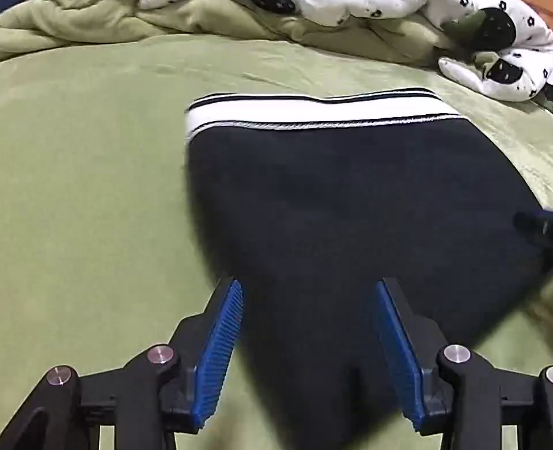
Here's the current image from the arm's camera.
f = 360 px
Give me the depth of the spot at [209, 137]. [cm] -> 28cm
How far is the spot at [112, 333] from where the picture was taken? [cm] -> 20cm
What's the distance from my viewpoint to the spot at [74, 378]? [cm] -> 7cm
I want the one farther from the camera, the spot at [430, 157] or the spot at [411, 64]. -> the spot at [411, 64]
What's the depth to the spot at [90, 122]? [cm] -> 39cm
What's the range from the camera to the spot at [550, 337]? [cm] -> 22cm
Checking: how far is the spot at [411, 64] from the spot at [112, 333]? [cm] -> 84cm
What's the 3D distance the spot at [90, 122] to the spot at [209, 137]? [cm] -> 22cm
